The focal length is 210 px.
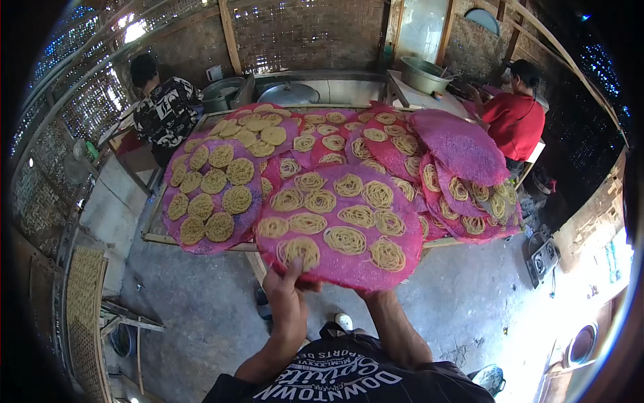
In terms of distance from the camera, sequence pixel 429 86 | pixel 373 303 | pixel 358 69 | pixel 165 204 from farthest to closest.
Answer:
pixel 358 69, pixel 429 86, pixel 165 204, pixel 373 303

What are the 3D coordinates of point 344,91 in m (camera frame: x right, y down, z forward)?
(0.173, -0.892, 1.543)

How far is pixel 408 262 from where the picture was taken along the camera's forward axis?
34.8 centimetres

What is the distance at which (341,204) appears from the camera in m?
0.468

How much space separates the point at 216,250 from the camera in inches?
16.34

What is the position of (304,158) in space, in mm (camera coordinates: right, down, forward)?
(-53, -110, 565)

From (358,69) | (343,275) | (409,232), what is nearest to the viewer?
(343,275)

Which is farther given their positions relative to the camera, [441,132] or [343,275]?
[441,132]

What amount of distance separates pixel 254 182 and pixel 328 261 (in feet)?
0.998

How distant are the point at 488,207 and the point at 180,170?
3.019 ft

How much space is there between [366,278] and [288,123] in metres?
0.540

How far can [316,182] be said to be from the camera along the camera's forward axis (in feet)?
1.675

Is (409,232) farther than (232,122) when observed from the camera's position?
No

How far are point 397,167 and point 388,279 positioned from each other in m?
0.315

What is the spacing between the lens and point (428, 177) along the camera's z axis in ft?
1.620

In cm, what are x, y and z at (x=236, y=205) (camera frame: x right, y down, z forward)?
(-21.2, 1.7, 47.6)

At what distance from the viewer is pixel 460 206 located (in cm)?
47.1

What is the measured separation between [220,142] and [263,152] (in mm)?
144

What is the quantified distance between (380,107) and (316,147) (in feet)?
1.149

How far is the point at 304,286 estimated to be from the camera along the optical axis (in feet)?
1.044

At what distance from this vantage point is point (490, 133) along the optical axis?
1092 mm

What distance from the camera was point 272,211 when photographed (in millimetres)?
451

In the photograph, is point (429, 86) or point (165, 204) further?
point (429, 86)
